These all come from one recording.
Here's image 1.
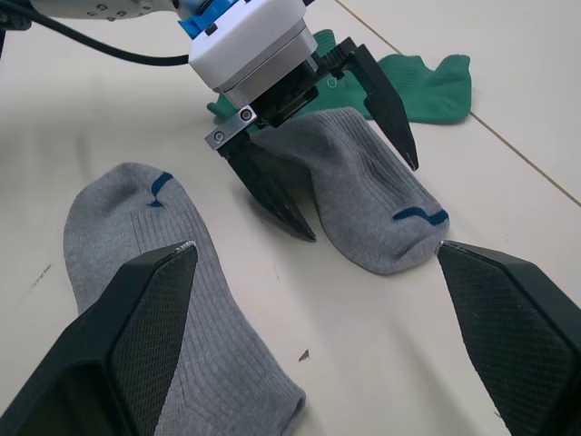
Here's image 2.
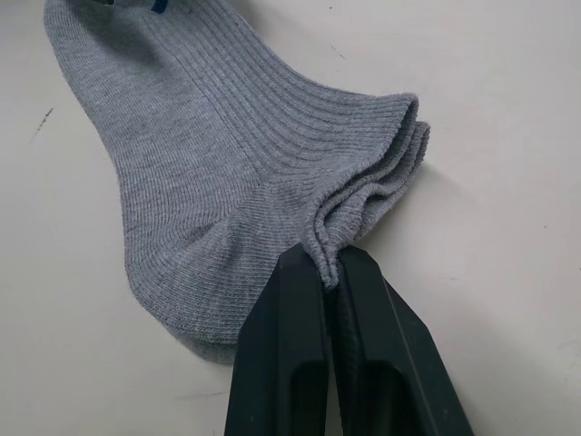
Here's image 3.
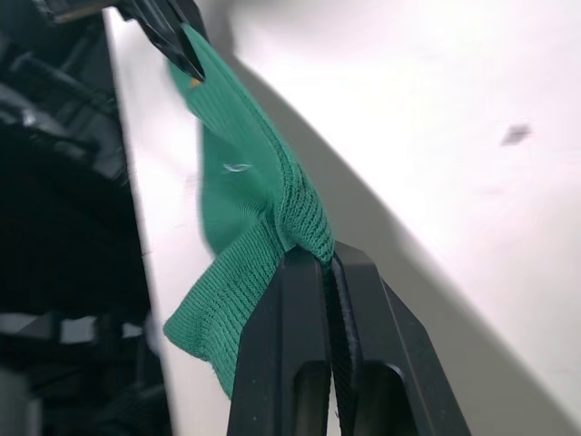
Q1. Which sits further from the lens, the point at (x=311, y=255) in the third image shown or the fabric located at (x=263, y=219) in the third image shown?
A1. the fabric located at (x=263, y=219) in the third image shown

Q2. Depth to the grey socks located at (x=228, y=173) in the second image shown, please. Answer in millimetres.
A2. 120 millimetres

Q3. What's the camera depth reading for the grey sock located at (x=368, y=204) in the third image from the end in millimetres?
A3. 223 millimetres

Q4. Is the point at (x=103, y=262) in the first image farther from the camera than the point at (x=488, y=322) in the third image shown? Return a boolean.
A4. true

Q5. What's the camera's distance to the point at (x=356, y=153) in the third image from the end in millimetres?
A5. 240 millimetres

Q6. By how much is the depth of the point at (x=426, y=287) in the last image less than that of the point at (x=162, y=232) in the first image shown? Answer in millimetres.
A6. 101 millimetres

